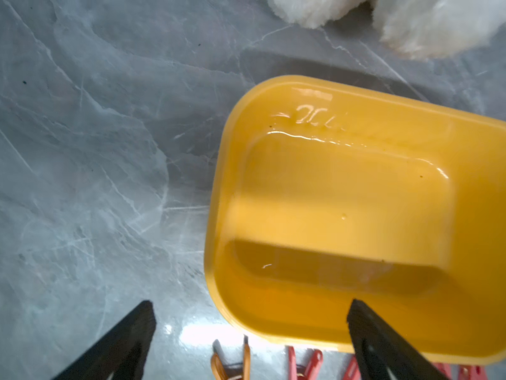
By how much should the gripper move forward to bring its tips level with the red clothespin at (313, 367)?

Looks like 0.046 meters.

To line the hand up with the red clothespin at (313, 367), how far left or right, and how far up or down?

Shift 0.054 meters to the right and 0.141 meters down.

